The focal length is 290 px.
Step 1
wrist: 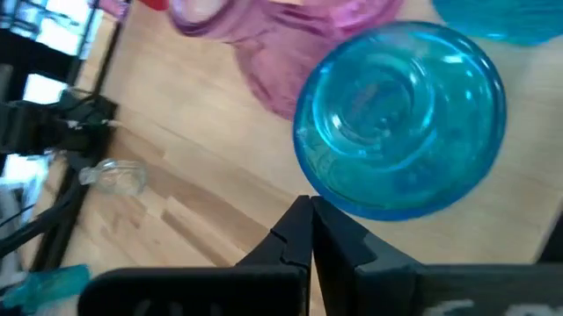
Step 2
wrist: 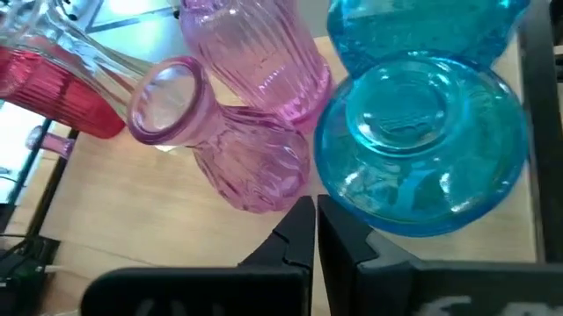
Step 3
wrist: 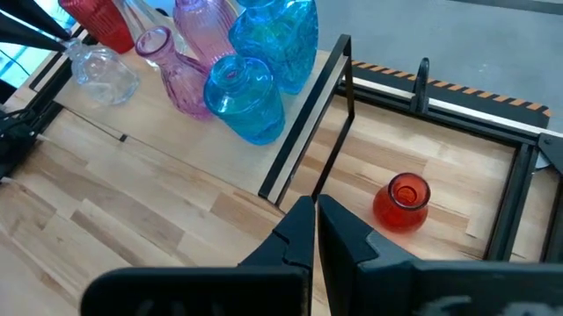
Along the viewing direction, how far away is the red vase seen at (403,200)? 33 cm
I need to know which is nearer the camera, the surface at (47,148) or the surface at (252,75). The surface at (252,75)
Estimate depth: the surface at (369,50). 155 cm
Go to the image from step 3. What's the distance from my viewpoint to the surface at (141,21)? 35 cm
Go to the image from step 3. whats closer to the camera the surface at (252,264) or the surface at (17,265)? The surface at (252,264)
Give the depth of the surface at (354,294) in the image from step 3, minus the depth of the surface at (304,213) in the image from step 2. -2 cm
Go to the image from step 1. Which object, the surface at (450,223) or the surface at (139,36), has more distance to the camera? The surface at (139,36)
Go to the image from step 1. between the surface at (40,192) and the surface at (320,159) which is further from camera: The surface at (40,192)
